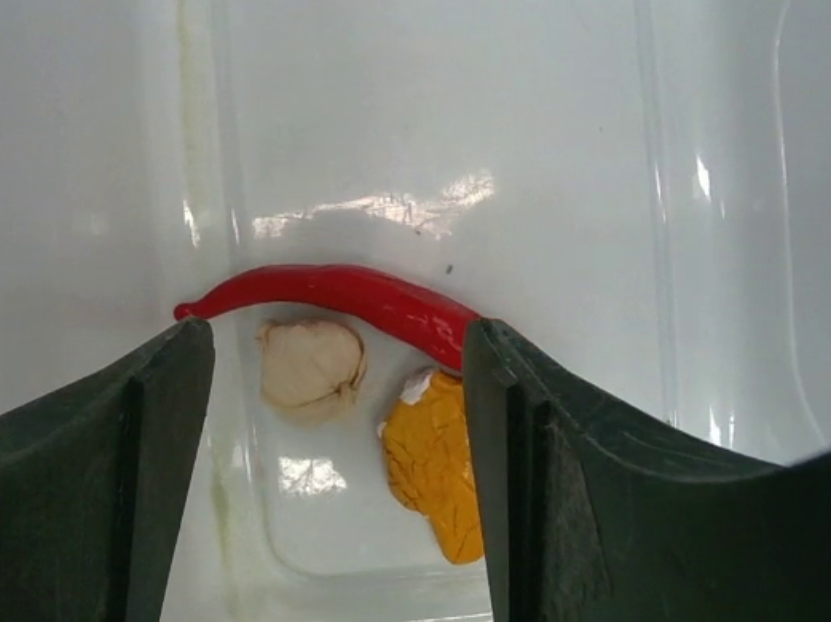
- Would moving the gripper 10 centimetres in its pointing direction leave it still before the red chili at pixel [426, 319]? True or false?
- false
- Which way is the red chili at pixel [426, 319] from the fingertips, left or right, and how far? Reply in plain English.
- In the left-right direction, the red chili at pixel [426, 319] is displaced from the claw by 3.2 centimetres to the right.
